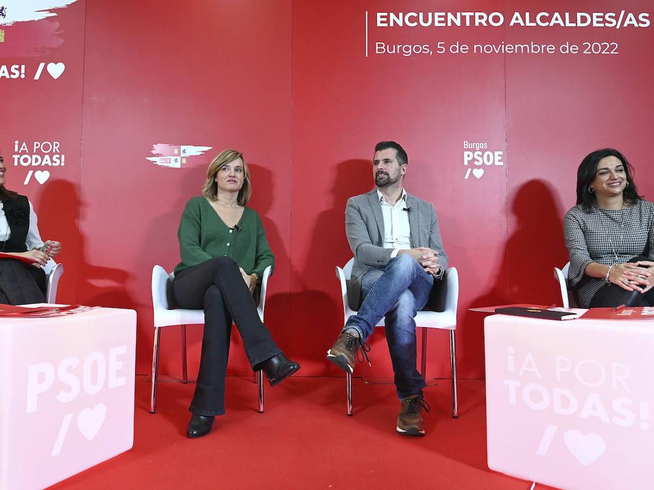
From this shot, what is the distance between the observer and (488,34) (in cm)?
325

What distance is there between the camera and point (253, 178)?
3198 millimetres

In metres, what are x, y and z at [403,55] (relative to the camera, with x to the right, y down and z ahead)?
(0.48, -1.20, 3.25)

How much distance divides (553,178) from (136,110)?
266cm

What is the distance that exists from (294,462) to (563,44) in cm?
295

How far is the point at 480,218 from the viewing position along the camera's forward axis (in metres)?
3.21

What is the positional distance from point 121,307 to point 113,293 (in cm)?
11

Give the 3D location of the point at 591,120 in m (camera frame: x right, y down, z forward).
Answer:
(1.63, -0.77, 3.23)

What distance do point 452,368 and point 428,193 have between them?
1.20 meters

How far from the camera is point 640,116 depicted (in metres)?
3.21

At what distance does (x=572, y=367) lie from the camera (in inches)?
59.2

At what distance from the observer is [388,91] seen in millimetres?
3240

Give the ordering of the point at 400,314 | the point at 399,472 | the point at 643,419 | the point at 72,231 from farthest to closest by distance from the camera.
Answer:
the point at 72,231
the point at 400,314
the point at 399,472
the point at 643,419

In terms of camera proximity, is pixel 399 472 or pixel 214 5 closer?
pixel 399 472

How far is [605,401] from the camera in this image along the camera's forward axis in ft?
4.76

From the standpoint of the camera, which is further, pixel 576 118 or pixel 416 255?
pixel 576 118

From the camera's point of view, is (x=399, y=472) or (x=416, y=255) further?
(x=416, y=255)

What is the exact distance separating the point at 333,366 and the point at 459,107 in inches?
70.9

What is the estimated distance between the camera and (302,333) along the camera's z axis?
3.18 m

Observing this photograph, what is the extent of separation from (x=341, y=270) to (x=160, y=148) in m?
1.51

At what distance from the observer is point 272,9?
127 inches

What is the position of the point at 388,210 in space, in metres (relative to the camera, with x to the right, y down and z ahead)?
(0.34, -0.19, 2.88)

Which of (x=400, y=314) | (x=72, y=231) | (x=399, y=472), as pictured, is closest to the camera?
(x=399, y=472)
